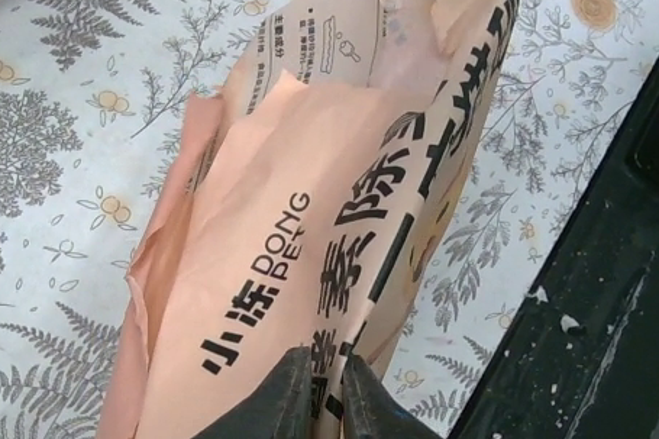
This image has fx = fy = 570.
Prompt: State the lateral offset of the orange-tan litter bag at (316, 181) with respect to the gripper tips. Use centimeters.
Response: Left: 0.4 cm

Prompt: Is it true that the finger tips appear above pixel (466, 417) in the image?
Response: Yes

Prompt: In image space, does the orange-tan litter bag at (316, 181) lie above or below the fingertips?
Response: Above

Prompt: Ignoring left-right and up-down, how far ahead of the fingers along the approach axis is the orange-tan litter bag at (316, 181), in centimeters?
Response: About 6.1 cm

